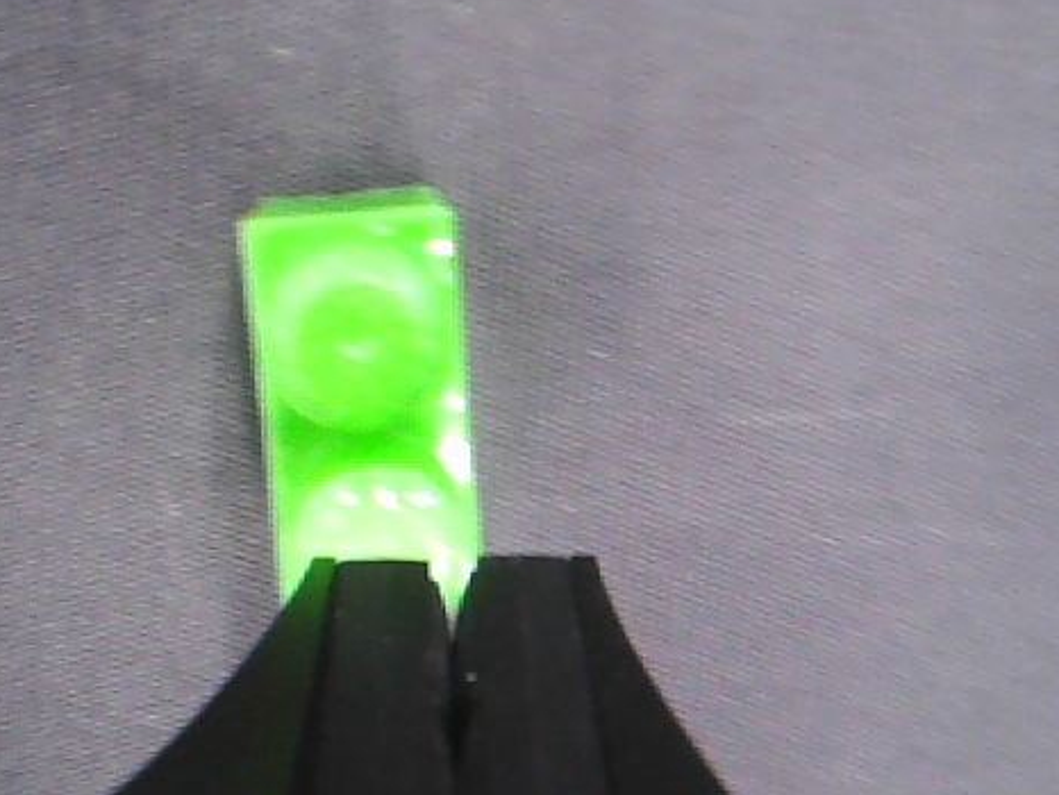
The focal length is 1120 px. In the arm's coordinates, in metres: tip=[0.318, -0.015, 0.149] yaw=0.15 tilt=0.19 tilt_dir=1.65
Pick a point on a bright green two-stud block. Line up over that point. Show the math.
Bright green two-stud block: pixel (357, 366)
Spot straight below the gripper: (413, 393)
Error right in the picture: about -0.009 m
Error up in the picture: about 0.014 m
Picture right, in the arm's axes = (cos(yaw), sin(yaw)) = (cos(0.15), sin(0.15)) = (0.989, 0.149)
Picture up, in the arm's axes = (-sin(yaw), cos(yaw)) = (-0.149, 0.989)
Move = error right * picture right + error up * picture up = -0.009 * (0.989, 0.149) + 0.014 * (-0.149, 0.989) = (-0.011, 0.013) m
Goal = tip + move = (0.318, -0.015) + (-0.011, 0.013) = (0.307, -0.002) m
Distance to move = sqrt((-0.011)^2 + 0.013^2) = 0.017 m
Already lined up (within 0.02 m)? 0.017 < 0.02, so yes
